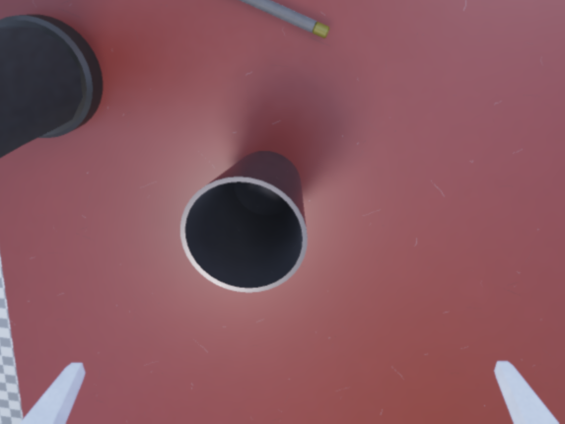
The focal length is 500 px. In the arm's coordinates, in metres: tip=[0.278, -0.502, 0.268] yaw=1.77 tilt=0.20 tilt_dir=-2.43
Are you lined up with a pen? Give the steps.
Pen: at (260, 2)
Where the gripper would land: (331, 107)
Gap right in the image ≈ -0.051 m
Gap up in the image ≈ 0.074 m
Image right, in the arm's axes = (cos(yaw), sin(yaw)) = (cos(1.77), sin(1.77)) = (-0.198, 0.980)
Image up, in the arm's axes = (-sin(yaw), cos(yaw)) = (-0.980, -0.198)
Move = gap right * image right + gap up * image up = -0.051 * (-0.198, 0.980) + 0.074 * (-0.980, -0.198) = (-0.062, -0.065) m
Goal = tip + move = (0.278, -0.502) + (-0.062, -0.065) = (0.216, -0.567) m
Length of the move = sqrt((-0.062)^2 + (-0.065)^2) = 0.090 m
Lined up (within 0.02 m)? 0.090 >= 0.02, so no
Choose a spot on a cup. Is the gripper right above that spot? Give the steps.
Cup: at (247, 224)
Where the gripper would land: (331, 107)
Gap right in the image ≈ -0.062 m
Gap up in the image ≈ -0.090 m
Image right, in the arm's axes = (cos(yaw), sin(yaw)) = (cos(1.77), sin(1.77)) = (-0.198, 0.980)
Image up, in the arm's axes = (-sin(yaw), cos(yaw)) = (-0.980, -0.198)
Move = gap right * image right + gap up * image up = -0.062 * (-0.198, 0.980) + (-0.090) * (-0.980, -0.198) = (0.100, -0.043) m
Goal = tip + move = (0.278, -0.502) + (0.100, -0.043) = (0.378, -0.545) m
Length of the move = sqrt(0.100^2 + (-0.043)^2) = 0.109 m
Lined up (within 0.02 m)? 0.109 >= 0.02, so no
